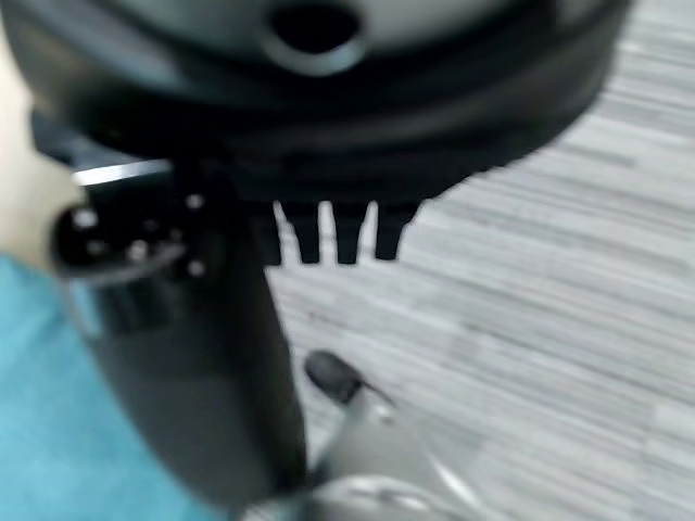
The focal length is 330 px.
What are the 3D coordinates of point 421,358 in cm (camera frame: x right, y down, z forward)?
(13.6, 15.8, 59.2)

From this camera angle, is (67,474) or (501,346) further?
(501,346)

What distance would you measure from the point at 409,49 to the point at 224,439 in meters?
0.08

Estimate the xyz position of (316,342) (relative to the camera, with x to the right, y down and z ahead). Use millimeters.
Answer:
(-58, 137, 633)

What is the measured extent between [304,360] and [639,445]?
56.2cm

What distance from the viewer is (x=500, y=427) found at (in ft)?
1.80

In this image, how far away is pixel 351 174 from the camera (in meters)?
0.06

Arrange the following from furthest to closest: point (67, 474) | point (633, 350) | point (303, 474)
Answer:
point (633, 350) → point (67, 474) → point (303, 474)

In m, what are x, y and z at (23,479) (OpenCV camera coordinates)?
(-0.323, 0.208, 0.319)

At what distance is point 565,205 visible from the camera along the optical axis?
61.4 centimetres

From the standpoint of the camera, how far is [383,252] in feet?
0.46

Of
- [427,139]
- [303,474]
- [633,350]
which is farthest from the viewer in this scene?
[633,350]

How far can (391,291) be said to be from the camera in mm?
631

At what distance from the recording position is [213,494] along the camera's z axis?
0.07 m

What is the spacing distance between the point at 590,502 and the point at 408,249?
0.50 m

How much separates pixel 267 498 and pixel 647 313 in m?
0.70

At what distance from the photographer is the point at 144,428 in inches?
2.38

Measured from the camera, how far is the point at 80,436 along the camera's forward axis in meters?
0.34

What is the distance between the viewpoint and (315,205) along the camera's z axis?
0.10m

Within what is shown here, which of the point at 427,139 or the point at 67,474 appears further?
the point at 67,474

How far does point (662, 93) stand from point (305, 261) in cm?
87.1

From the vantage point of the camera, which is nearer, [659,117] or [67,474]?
[67,474]

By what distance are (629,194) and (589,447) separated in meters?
0.45
